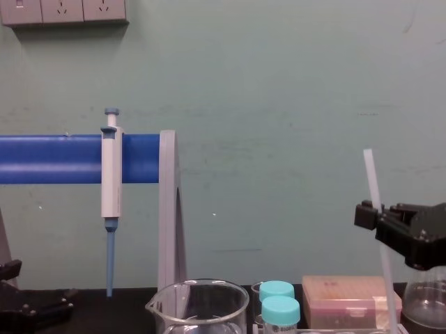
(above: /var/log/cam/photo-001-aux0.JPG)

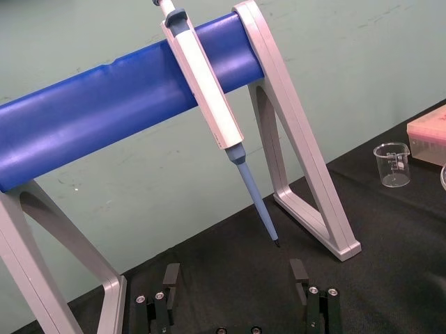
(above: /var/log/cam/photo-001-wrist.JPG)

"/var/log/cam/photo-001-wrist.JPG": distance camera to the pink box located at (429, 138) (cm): 31.6
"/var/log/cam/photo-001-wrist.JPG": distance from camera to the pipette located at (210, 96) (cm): 22.7
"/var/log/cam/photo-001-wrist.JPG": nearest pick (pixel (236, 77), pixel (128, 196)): pixel (236, 77)
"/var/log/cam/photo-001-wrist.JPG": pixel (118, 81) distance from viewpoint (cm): 25.3
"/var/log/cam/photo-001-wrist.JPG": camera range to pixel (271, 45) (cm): 25.4
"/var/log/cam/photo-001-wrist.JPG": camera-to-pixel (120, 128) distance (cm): 25.7
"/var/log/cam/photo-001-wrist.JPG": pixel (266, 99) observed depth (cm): 30.8
